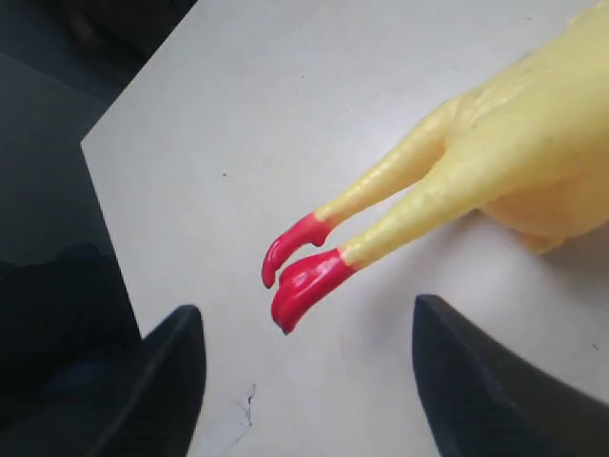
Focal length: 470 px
Measured sideways from the fingers, the position of the whole rubber chicken near (504, 152) is 0.067 m to the right.
For the arm to point straight at the whole rubber chicken near (504, 152), its up/down shift in the gripper's own frame is 0.036 m up.
The approach-axis offset between the TCP and the whole rubber chicken near (504, 152) is 0.054 m.
